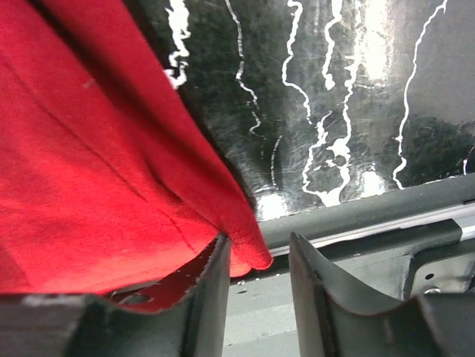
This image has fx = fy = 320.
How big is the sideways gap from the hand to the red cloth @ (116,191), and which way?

Approximately 6.1 cm to the left.

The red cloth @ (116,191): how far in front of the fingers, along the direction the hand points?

Roughly 0.9 cm.

